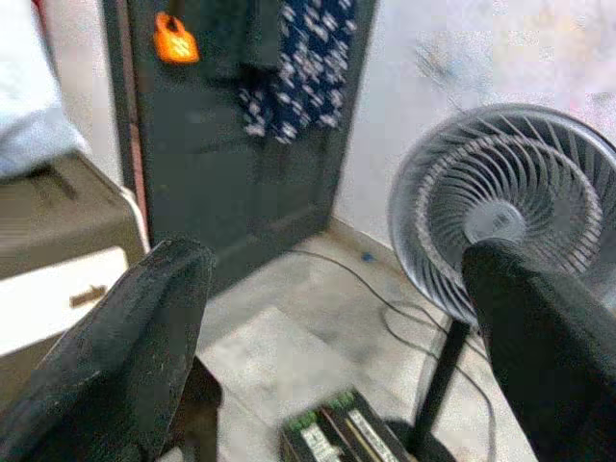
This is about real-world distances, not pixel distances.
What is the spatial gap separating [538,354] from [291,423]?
30.78 inches

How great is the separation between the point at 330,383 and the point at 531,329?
98.3 centimetres

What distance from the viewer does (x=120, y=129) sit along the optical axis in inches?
29.86

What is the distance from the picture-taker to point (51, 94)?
1.150 ft

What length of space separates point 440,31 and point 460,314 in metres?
0.915

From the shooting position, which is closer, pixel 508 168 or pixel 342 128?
pixel 508 168

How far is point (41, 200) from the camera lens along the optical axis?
33.6cm

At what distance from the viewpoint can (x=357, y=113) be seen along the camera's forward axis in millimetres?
1318

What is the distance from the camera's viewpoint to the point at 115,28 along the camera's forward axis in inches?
25.89

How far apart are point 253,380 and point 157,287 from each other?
97.2 centimetres

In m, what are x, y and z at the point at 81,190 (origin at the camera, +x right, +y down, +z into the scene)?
(-0.199, -0.033, 0.342)

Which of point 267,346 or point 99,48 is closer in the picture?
point 99,48

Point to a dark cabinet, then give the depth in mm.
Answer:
(231, 144), 955 mm

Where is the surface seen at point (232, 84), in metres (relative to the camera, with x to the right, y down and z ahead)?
(-0.170, -0.325, 0.880)

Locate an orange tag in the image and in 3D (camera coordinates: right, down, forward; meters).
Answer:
(176, 39), at (-0.237, -0.339, 0.701)

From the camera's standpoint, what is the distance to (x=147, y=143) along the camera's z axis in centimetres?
78.9

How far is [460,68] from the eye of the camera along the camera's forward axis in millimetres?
1087

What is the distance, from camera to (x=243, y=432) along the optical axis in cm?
85.9

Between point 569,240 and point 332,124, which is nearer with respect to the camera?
point 569,240
